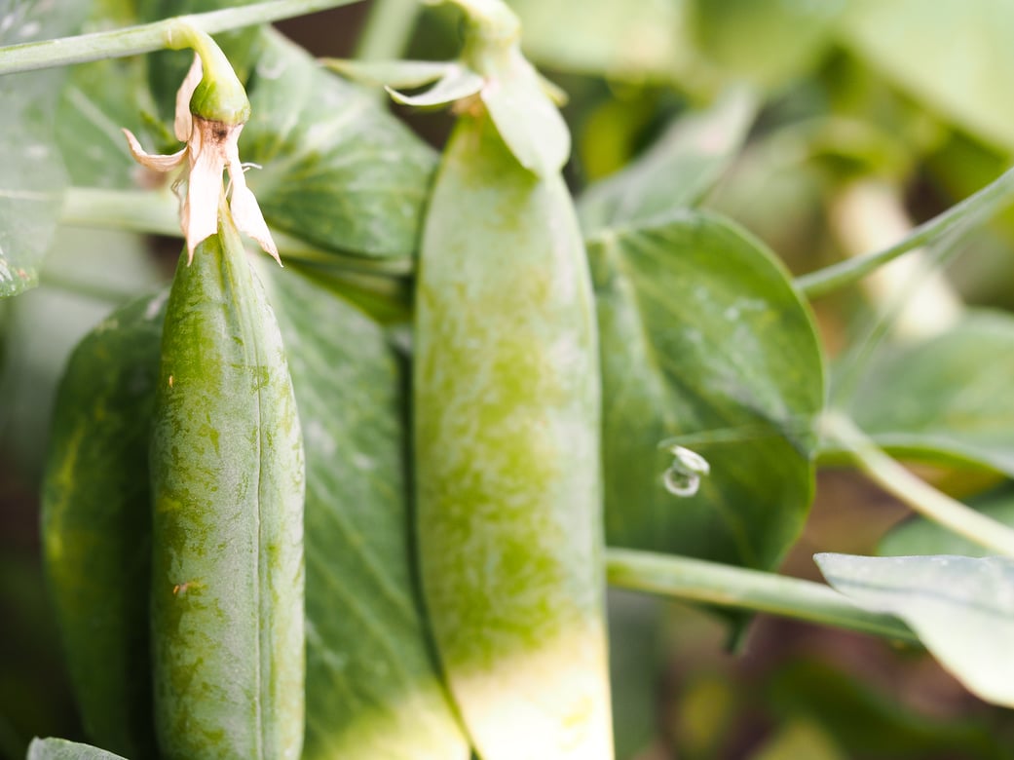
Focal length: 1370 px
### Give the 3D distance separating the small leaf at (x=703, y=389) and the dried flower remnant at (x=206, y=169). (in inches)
2.3

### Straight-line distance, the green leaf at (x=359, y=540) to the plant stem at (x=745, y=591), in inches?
1.4

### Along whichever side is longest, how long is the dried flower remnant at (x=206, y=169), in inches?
0.7

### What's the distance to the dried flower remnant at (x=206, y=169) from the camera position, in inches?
4.1

